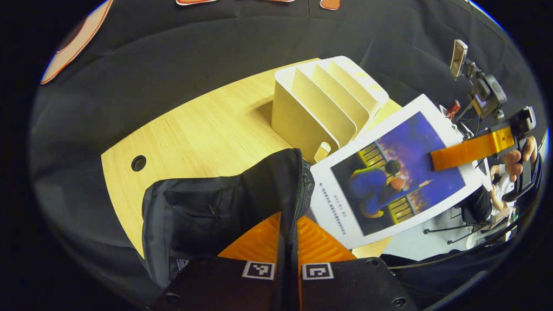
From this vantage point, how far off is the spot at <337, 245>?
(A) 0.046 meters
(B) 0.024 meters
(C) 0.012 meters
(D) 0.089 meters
(D)
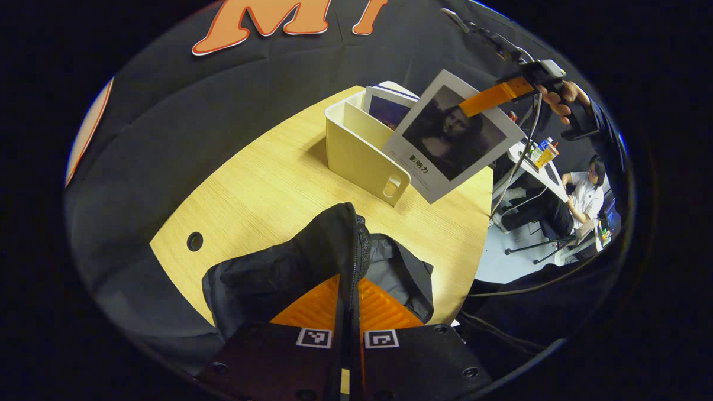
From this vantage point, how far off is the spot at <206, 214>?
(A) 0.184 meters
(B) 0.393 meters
(B)
